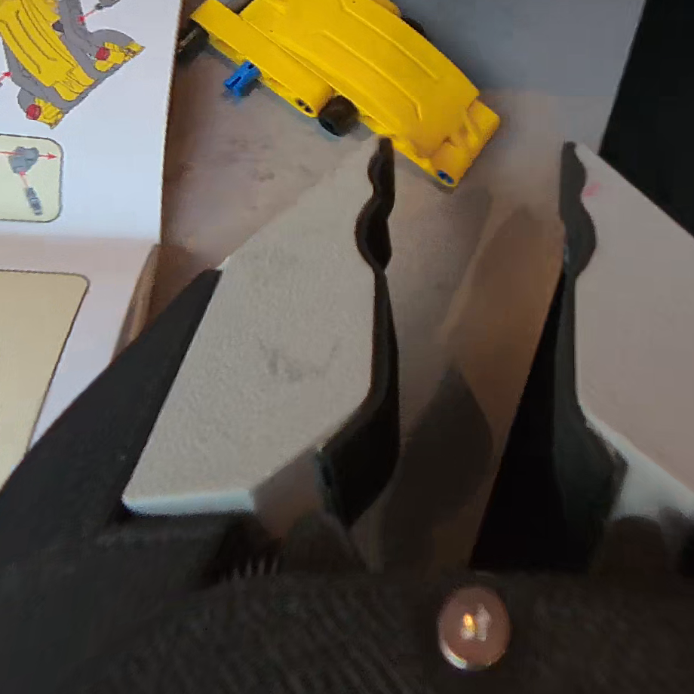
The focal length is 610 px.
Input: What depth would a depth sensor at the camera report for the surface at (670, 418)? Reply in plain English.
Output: I'd say 0.068 metres.
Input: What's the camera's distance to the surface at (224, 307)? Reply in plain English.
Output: It's 0.093 metres away.
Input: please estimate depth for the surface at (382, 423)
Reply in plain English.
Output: About 0.078 metres.
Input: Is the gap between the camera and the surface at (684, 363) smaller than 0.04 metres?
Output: no
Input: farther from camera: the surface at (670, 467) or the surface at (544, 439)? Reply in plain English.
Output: The surface at (544, 439) is further away.
